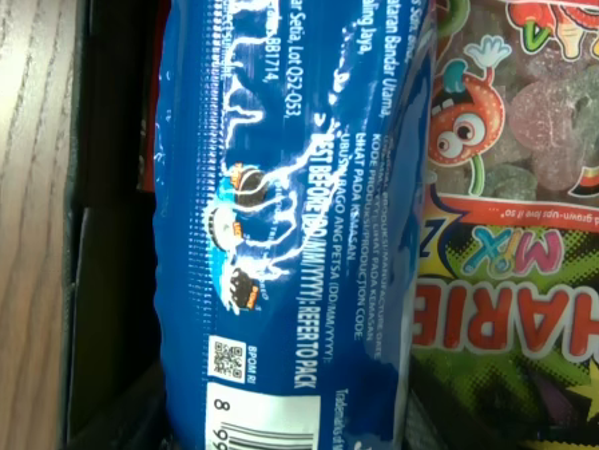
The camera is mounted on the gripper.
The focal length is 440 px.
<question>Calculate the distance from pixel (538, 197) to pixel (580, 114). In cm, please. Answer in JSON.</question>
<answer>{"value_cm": 2.7}</answer>
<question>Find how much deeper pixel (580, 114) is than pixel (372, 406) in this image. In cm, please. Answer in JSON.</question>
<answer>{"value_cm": 6.4}</answer>
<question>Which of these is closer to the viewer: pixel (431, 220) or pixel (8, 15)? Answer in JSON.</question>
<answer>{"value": "pixel (431, 220)"}</answer>
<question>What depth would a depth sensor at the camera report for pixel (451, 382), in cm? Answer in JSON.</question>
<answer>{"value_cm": 13.7}</answer>
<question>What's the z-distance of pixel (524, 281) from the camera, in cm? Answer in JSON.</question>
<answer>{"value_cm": 13.5}</answer>
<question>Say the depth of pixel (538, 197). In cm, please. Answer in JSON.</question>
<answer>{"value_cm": 13.1}</answer>
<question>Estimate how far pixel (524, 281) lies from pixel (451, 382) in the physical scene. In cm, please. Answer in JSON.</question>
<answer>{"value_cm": 3.8}</answer>
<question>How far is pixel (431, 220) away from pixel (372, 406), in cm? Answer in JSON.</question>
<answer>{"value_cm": 7.2}</answer>
